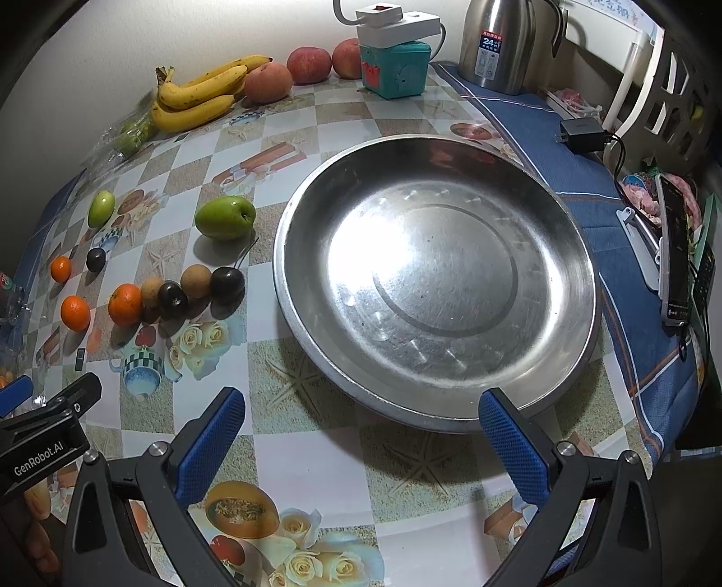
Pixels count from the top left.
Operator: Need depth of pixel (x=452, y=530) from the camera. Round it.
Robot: Maybe 5 in.
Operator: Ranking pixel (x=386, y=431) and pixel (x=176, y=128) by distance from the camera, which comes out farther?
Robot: Pixel (x=176, y=128).
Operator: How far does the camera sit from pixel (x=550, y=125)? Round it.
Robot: Its depth is about 12 in.
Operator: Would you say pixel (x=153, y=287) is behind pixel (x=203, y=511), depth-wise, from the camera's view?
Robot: yes
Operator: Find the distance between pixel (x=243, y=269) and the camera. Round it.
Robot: 8 in from the camera.
